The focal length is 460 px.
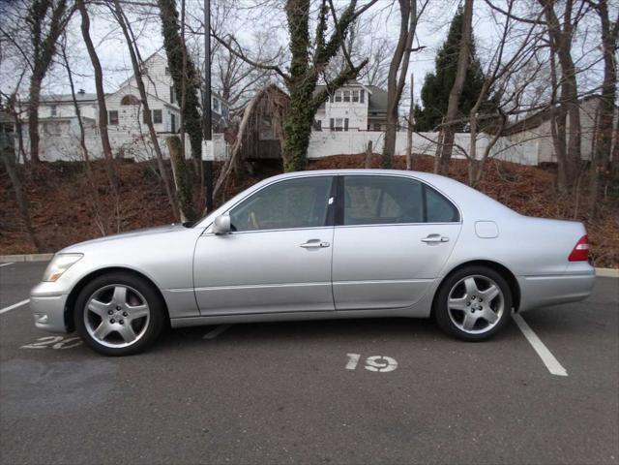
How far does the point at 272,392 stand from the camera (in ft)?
10.8

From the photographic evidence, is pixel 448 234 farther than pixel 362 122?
No

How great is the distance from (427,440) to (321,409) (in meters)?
0.71

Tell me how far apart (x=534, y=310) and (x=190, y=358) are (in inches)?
153

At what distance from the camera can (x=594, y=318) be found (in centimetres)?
510

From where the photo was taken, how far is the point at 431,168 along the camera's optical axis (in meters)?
16.6

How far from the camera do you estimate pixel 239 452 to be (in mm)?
2605

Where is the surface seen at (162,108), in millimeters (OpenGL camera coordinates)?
(-11053, 9241, -34469)

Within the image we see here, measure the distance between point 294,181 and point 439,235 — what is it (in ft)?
4.59

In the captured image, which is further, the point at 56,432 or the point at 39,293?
the point at 39,293

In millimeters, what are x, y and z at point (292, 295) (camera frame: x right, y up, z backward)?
(-146, -548, -3979)

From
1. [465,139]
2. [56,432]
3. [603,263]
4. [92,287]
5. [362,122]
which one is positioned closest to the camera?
[56,432]

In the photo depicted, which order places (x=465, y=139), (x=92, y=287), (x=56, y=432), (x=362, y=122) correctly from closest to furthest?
(x=56, y=432) < (x=92, y=287) < (x=465, y=139) < (x=362, y=122)

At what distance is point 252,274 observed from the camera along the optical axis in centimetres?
390

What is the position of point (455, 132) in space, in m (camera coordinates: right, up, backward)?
(3.46, 2.38, -10.95)

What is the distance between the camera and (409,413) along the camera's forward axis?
3004 mm

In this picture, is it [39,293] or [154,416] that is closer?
[154,416]

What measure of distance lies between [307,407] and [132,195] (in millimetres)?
15485

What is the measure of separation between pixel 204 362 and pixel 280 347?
0.68 meters

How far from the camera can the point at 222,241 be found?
3947 millimetres

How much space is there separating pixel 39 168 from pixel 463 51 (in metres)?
16.5

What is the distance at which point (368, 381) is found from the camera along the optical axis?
346 cm

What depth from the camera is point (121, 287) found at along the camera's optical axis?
12.7 ft
